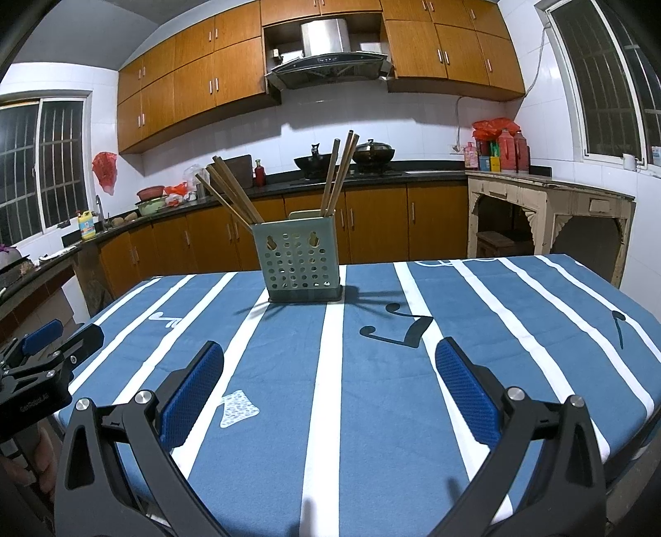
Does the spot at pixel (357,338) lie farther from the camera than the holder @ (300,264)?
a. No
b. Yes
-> a
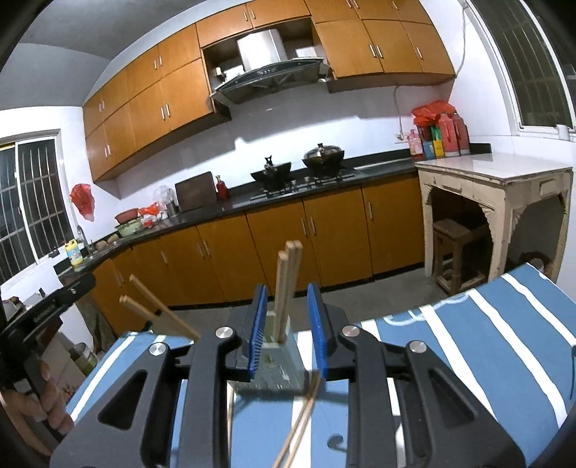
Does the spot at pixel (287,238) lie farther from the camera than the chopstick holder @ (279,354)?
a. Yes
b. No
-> a
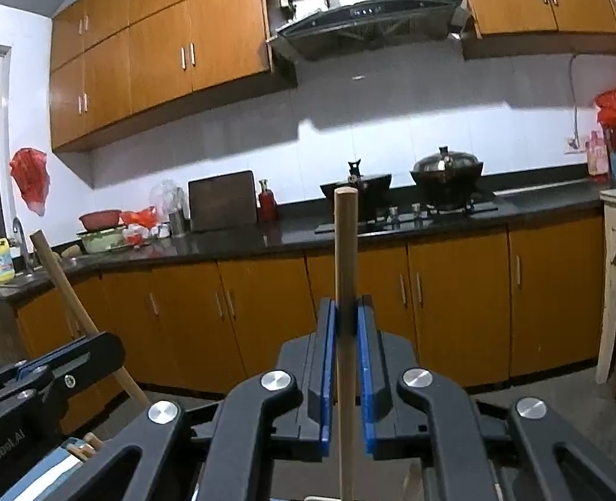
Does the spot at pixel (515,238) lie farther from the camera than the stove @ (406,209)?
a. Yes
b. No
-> b
